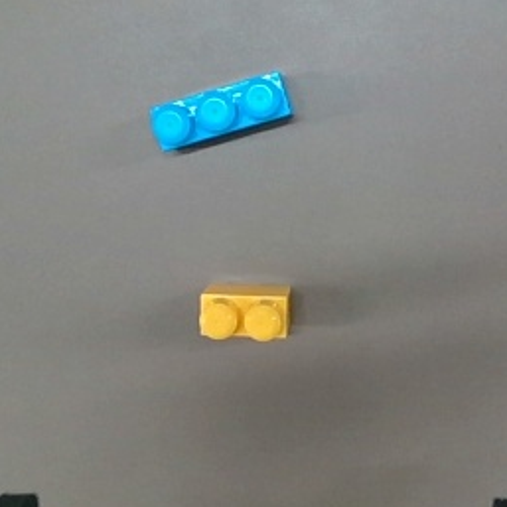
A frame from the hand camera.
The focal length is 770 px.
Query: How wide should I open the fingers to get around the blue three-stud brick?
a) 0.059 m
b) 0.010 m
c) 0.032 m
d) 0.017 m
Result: c)
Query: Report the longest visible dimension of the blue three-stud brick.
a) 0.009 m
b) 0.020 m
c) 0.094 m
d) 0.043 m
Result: c)
